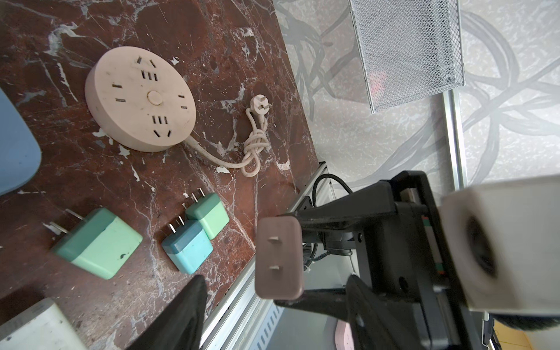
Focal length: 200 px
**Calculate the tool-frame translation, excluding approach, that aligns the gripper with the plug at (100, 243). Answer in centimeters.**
It's 14.8cm left and 3.4cm down in the gripper's frame.

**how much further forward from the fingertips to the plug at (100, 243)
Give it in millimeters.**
The plug at (100, 243) is 63mm ahead.

